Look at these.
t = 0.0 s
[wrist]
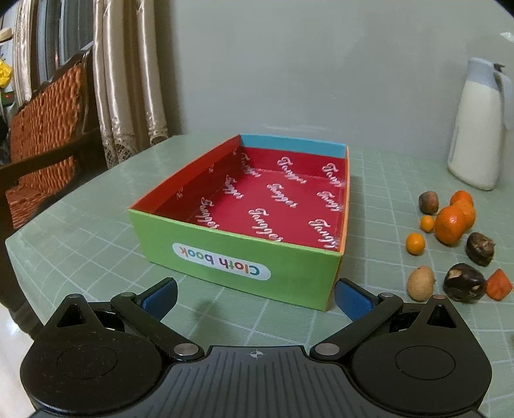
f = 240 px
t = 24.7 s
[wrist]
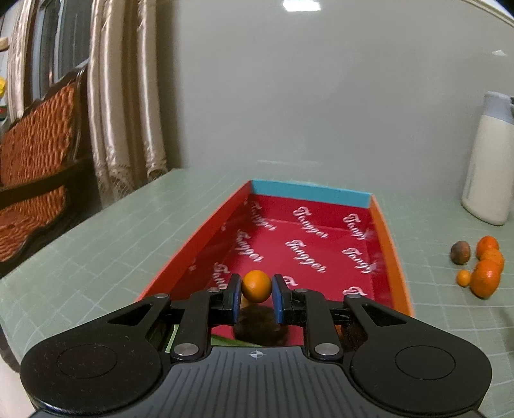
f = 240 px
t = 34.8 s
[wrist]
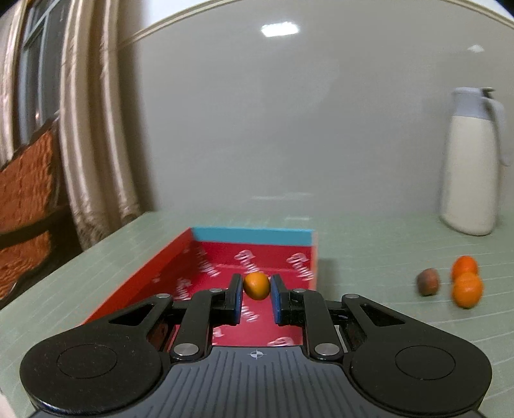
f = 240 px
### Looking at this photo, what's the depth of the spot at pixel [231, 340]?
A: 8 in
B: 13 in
A: 8 in

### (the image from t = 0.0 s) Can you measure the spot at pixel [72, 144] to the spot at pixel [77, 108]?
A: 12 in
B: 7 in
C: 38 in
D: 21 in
B: 7 in

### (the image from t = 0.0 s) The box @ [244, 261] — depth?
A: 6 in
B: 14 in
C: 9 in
A: 6 in

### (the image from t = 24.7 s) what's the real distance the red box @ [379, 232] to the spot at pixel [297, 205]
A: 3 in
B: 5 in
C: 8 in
B: 5 in

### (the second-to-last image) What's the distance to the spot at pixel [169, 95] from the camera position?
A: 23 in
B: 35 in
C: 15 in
A: 23 in

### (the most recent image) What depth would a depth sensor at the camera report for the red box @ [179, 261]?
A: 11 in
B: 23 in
A: 11 in

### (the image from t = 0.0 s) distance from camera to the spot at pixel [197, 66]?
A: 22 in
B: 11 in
A: 22 in

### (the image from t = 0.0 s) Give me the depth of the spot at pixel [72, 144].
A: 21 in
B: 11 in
A: 21 in

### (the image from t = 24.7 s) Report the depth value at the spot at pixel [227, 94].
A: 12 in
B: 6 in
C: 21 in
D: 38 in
C: 21 in

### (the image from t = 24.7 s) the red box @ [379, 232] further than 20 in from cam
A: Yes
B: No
B: No

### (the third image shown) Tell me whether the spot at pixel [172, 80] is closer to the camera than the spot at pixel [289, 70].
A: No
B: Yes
A: No

